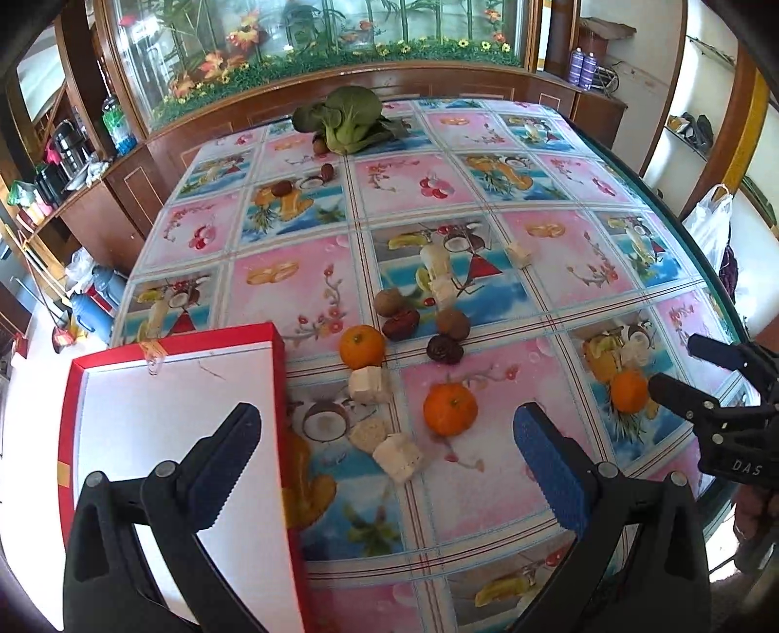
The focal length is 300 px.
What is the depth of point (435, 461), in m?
0.18
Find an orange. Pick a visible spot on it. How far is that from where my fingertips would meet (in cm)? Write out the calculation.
Where the fingertips would meet: at (385, 399), depth ≈ 13.1 cm
Orange: at (450, 409), depth ≈ 17.0 cm
Forward = object depth − fingertip depth = 17.0 − 13.1 = 3.9 cm
Right of the fingertips ≈ 3.8 cm
Down from the fingertips ≈ 1.8 cm
Distance = √(forward² + right² + down²) = √(3.9² + 3.8² + 1.8²) = 5.7 cm
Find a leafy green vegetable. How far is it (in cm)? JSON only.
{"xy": [353, 124], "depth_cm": 34.4}
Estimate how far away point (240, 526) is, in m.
0.15
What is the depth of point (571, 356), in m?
0.21
